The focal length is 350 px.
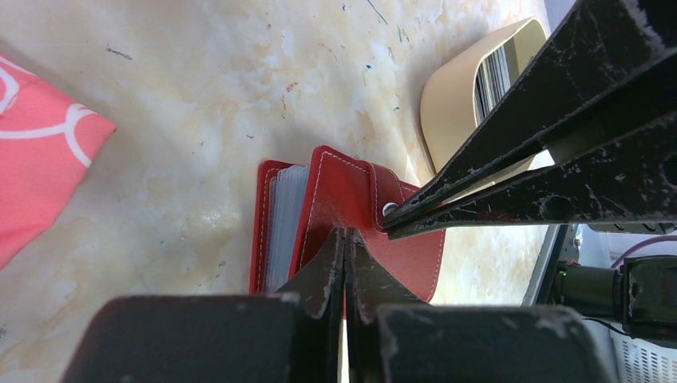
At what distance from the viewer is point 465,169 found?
11.8 cm

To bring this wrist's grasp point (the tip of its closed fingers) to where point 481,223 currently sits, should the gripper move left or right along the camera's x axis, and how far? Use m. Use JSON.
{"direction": "right", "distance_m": 0.047}

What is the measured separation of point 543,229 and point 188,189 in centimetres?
43.7

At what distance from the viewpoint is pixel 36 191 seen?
9.1 centimetres

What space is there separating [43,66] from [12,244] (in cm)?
5.5

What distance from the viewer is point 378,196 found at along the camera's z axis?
162mm

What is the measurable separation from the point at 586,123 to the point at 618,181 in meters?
0.019

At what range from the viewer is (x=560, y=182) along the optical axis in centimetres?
9.2

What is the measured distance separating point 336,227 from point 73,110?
95 mm

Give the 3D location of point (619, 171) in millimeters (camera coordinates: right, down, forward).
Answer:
(62, -5, 77)

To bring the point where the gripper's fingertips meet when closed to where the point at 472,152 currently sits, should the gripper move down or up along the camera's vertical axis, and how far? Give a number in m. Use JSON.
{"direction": "up", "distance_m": 0.033}

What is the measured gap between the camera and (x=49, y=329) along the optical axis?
10.4 cm

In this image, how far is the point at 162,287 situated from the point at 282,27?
0.127 metres

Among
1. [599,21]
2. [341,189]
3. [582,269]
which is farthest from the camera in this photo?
[582,269]

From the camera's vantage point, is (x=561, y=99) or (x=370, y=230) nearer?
(x=561, y=99)

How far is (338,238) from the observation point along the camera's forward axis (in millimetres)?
128

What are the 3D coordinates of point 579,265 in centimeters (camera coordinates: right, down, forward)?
(29.5, 9.3, 42.8)

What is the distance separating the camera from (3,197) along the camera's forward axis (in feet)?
0.288

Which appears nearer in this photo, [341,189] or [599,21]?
[599,21]

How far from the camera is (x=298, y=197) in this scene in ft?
0.486

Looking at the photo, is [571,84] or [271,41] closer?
[571,84]

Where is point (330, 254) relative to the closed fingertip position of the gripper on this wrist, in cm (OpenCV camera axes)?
(-0.4, 0.1, -3.9)

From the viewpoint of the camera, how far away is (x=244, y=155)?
0.492 ft

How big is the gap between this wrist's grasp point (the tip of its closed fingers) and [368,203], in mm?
21

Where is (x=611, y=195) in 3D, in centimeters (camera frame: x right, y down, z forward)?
(6.3, 0.1, 8.1)

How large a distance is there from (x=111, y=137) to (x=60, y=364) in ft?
0.239

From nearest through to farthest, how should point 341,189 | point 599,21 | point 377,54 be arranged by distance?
point 599,21
point 341,189
point 377,54
